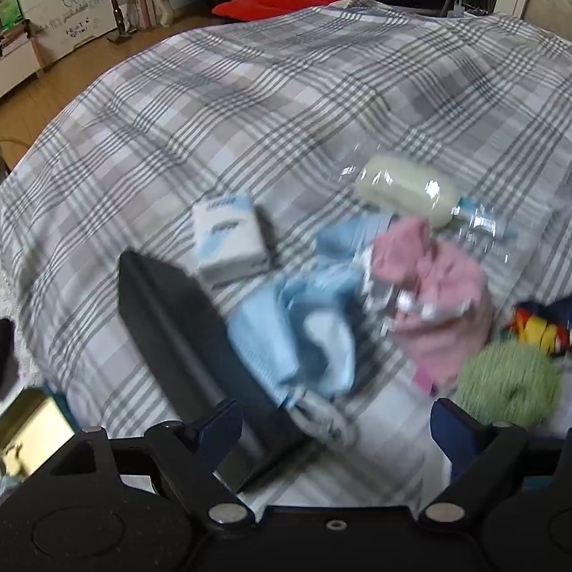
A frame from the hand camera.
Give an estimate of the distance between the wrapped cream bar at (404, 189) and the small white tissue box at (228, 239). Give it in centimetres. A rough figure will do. 14 cm
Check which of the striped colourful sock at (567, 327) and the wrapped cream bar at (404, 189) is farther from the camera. The wrapped cream bar
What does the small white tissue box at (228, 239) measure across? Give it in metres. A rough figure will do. 0.05 m
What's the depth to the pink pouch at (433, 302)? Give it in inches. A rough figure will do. 7 in
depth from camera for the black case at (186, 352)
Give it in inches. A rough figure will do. 7 in
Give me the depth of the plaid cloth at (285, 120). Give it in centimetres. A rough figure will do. 32 cm
